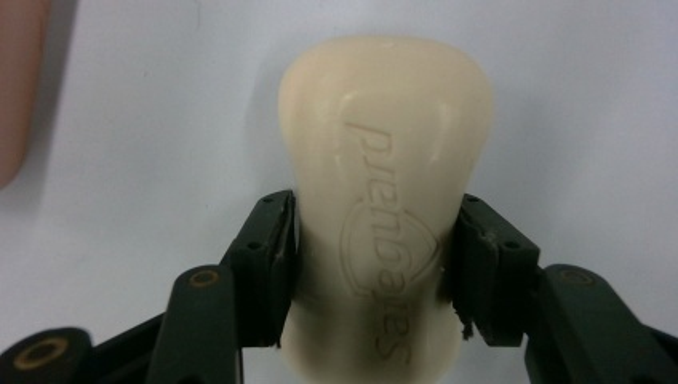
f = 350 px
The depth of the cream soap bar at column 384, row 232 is 0.070 metres.
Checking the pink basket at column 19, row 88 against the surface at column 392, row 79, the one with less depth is the surface at column 392, row 79.
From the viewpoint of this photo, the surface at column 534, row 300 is 0.065 metres away.
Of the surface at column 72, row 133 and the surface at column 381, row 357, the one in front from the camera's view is the surface at column 381, row 357.
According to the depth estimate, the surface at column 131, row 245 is 0.113 metres from the camera.
